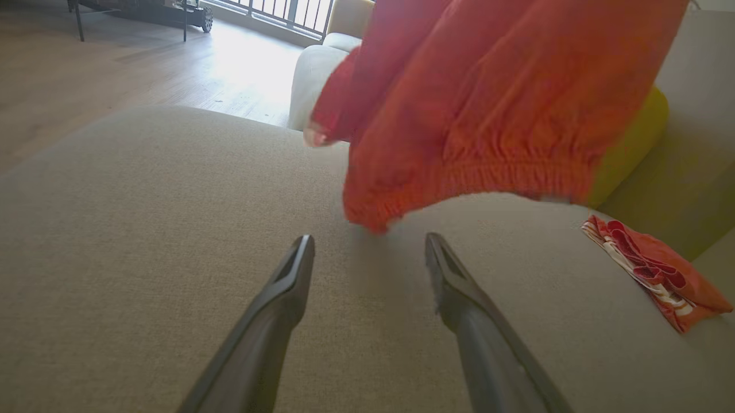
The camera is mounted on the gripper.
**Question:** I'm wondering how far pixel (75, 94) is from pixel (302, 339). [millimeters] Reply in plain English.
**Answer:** A straight line from pixel (302, 339) to pixel (75, 94) would be 1335 millimeters long.

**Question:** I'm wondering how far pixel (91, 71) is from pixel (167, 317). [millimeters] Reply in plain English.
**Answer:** A straight line from pixel (167, 317) to pixel (91, 71) would be 1528 millimeters long.

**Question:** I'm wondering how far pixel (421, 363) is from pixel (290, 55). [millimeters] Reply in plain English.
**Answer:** A straight line from pixel (290, 55) to pixel (421, 363) would be 2775 millimeters long.

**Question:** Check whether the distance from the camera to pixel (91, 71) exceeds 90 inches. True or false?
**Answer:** false

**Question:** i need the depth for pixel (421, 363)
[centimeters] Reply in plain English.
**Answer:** The camera sees pixel (421, 363) at a depth of 18.9 centimeters.

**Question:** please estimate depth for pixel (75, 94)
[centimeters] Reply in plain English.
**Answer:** Pixel (75, 94) is at a depth of 94.7 centimeters.

